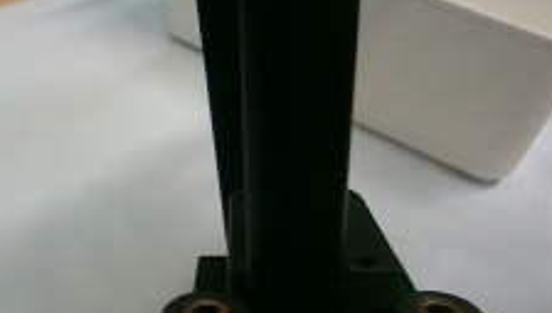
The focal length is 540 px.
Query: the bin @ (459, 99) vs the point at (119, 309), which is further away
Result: bin @ (459, 99)
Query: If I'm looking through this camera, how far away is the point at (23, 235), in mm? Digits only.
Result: 238
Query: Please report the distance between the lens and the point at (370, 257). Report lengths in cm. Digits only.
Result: 9.4
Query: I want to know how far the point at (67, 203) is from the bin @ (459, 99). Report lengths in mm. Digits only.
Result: 218
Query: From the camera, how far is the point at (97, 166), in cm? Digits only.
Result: 28.3
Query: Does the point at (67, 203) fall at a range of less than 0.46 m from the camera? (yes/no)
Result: yes
